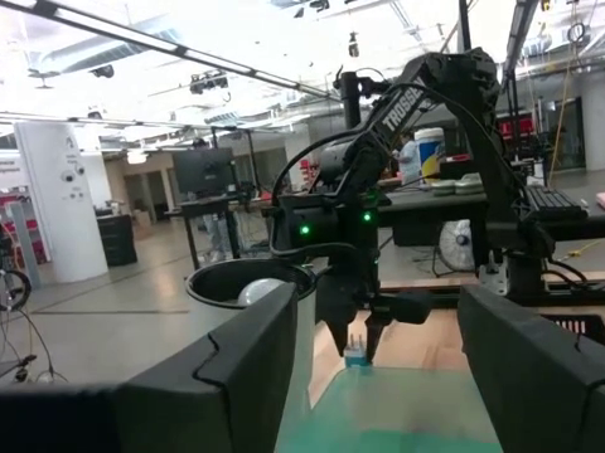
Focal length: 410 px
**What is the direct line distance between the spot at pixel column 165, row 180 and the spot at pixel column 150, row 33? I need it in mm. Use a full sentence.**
The estimated distance from the spot at pixel column 150, row 33 to the spot at pixel column 165, row 180 is 1983 millimeters.

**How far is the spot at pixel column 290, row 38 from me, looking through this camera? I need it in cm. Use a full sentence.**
Along the camera's viewing axis, the spot at pixel column 290, row 38 is 442.1 centimeters out.

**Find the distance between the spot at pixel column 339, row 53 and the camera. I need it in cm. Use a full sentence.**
The depth of the spot at pixel column 339, row 53 is 468.6 centimeters.

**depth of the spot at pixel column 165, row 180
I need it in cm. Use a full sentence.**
The spot at pixel column 165, row 180 lies at roughly 542.8 centimeters from the camera.

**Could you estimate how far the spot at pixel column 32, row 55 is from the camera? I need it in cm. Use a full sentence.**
The depth of the spot at pixel column 32, row 55 is 420.1 centimeters.

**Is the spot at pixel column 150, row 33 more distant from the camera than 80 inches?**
yes

